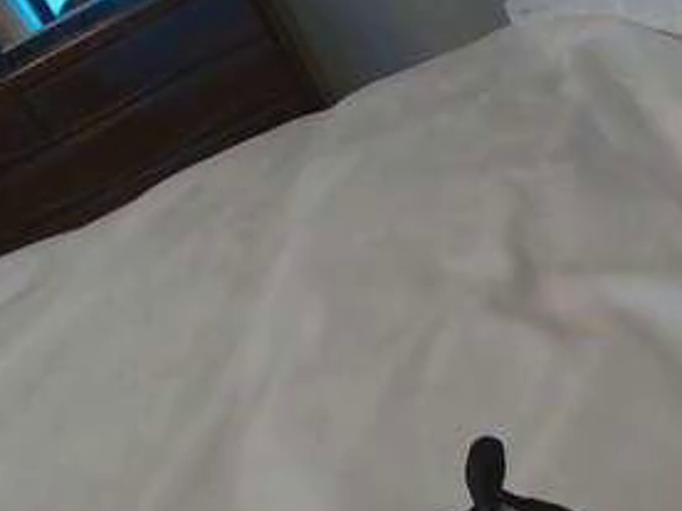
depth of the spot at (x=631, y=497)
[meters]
~0.315 m.
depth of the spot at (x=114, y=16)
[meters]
~2.793 m.
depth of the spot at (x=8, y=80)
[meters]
~2.833 m.
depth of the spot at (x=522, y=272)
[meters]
~0.492 m.
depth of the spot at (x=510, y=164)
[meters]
~0.639 m.
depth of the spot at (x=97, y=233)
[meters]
~1.232 m.
